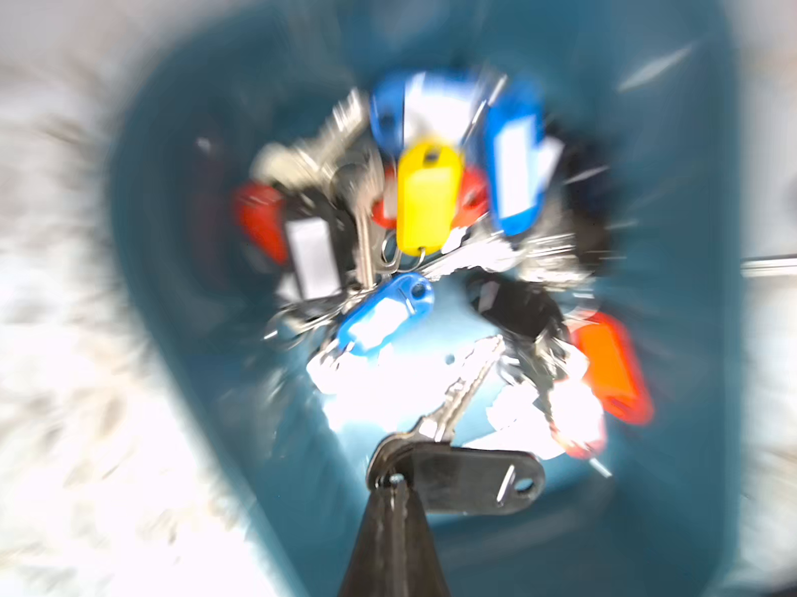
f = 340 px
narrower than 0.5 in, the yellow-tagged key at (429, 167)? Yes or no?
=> No
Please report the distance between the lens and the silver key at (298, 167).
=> ~5.4 in
